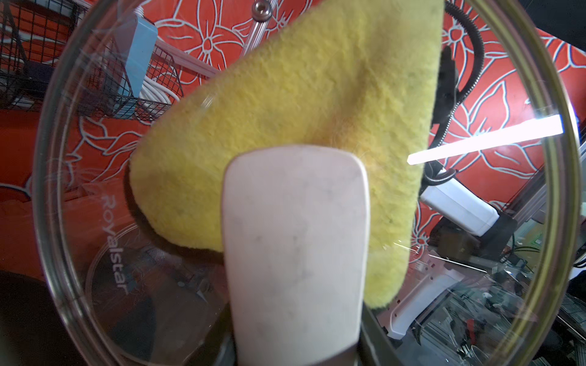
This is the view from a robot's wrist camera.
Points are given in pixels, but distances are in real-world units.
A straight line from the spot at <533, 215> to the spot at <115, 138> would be 45.8 in long.
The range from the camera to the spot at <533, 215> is 23.2 in.
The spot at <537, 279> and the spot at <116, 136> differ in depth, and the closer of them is the spot at <537, 279>.
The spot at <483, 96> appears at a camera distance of 23.8 in.
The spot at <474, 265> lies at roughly 14.8 in from the camera.
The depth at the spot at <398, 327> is 17.8 in.
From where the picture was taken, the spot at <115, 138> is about 20.6 in away.
